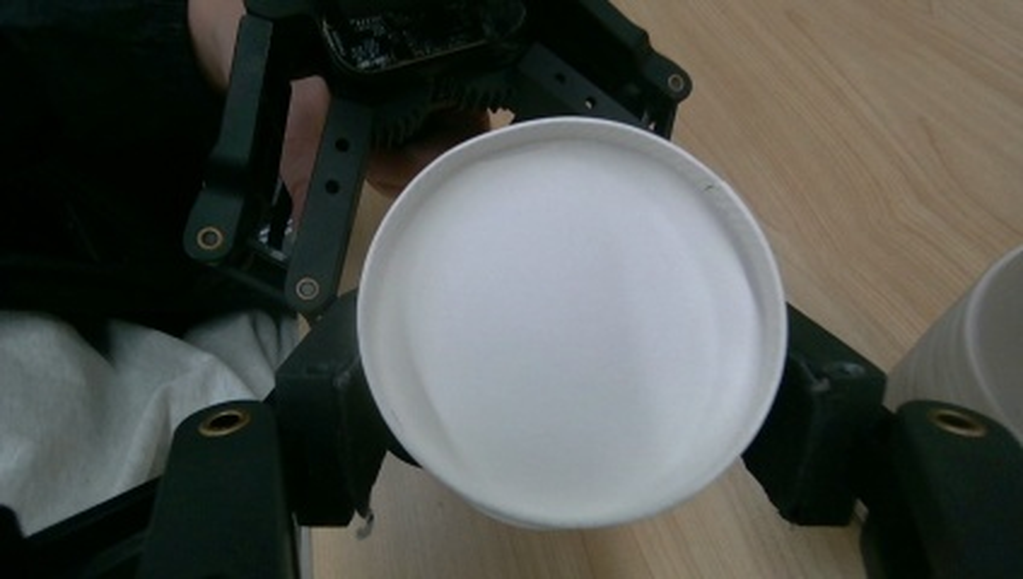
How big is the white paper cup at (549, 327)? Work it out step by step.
Physical size ≈ 5.9 cm
Edge pixels: (364, 364), (778, 282)
Apparent size = √((778 - 364)² + (364 - 282)²) = 422 px
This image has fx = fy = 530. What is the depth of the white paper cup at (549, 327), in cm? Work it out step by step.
Depth = focal length · physical size / apparent size = 530 · 5.9 / 422 = 7.4 cm
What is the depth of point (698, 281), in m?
0.076
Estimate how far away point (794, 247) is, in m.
0.248
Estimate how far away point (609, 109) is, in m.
0.134
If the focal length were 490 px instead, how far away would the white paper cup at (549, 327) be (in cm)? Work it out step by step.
Depth = focal length · physical size / apparent size = 490 · 5.9 / 422 = 6.9 cm
